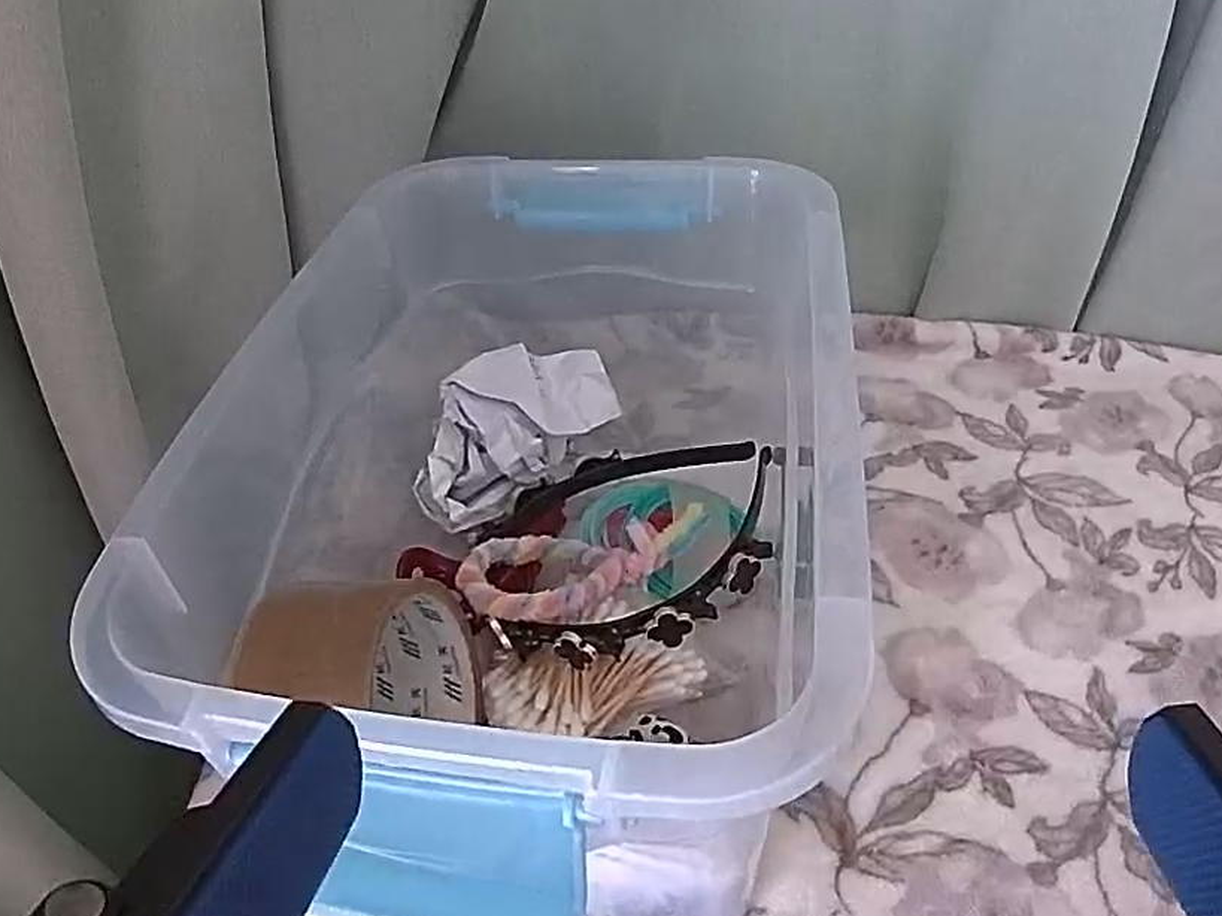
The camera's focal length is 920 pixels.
**Looking at this photo, which side of the black headband holds the brown tape roll, left or right?
[A] right
[B] left**
[B]

**Using a camera frame where z increases straight out from the lens, is the z value of the crumpled paper ball larger than that of the brown tape roll?
[A] yes
[B] no**
[A]

**Suppose the robot picks up the brown tape roll, then the black headband. Which way does its hand move between the picks, left or right?
[A] right
[B] left**
[A]

**Towing the crumpled paper ball and the brown tape roll away from the lens together, is the brown tape roll the trailing one?
[A] no
[B] yes**
[B]

